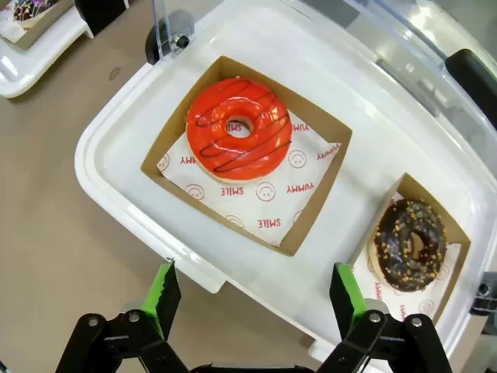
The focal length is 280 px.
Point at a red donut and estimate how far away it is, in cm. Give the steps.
Position in the image: (234, 159)
Endpoints: (189, 146), (287, 113)
Span in the image = √((287 − 189)² + (146 − 113)²) = 103 px
Actual span ≈ 8.7 cm
Distance from the camera = focal length × actual span ÷ span in the image = 280 × 8.7 ÷ 103 = 23.7 cm
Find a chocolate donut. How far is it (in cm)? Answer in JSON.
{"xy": [408, 268], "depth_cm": 22.3}
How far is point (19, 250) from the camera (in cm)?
21.7
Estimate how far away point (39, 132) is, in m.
0.24
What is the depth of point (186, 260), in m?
0.21
